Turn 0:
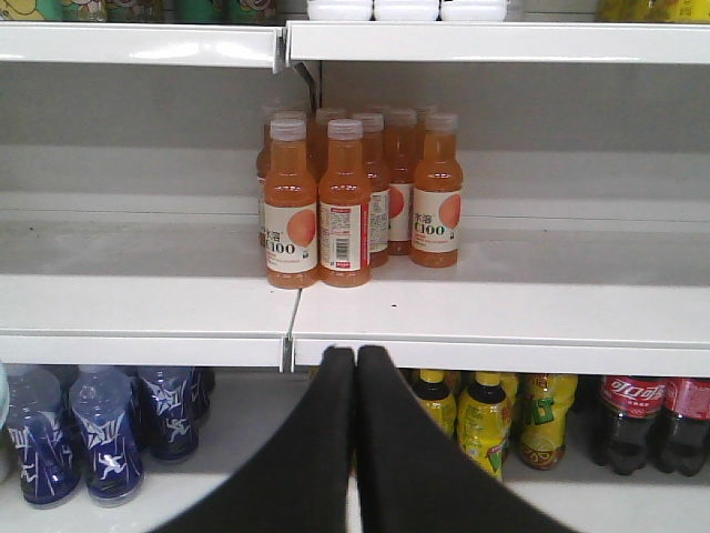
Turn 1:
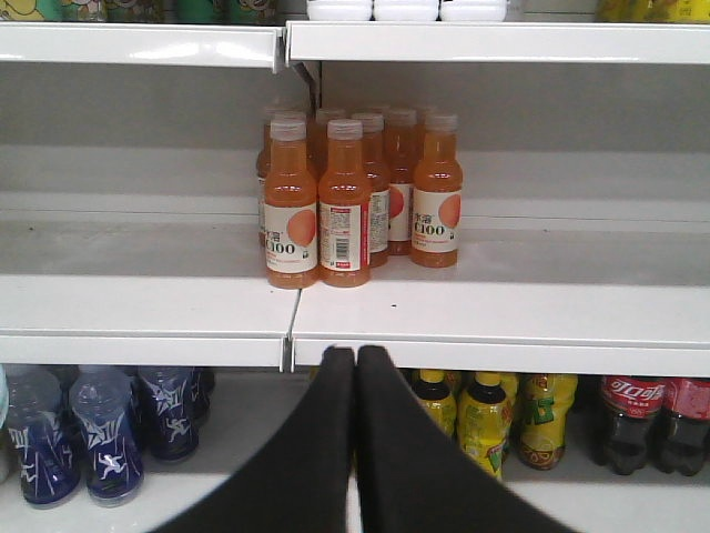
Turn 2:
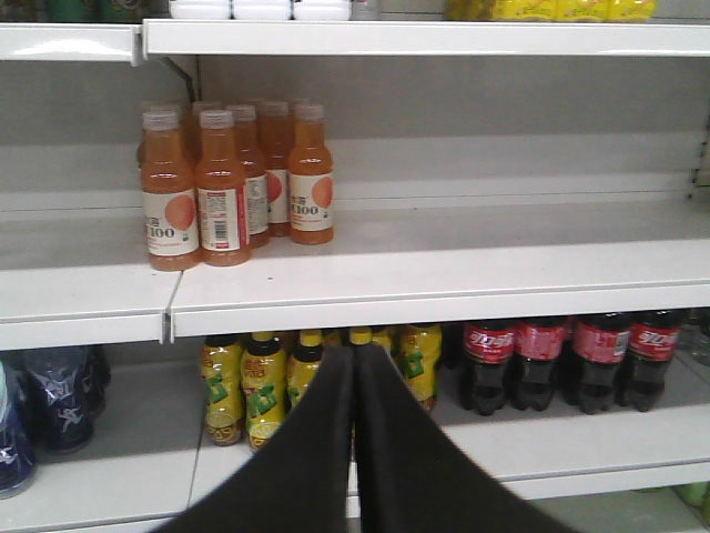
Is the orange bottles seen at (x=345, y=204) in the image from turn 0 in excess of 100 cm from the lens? No
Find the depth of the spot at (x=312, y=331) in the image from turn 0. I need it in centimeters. The spot at (x=312, y=331) in the image from turn 0 sits about 57.6 cm away.
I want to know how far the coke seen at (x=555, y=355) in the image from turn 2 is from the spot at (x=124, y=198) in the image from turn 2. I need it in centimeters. Somewhere around 73.6 cm.
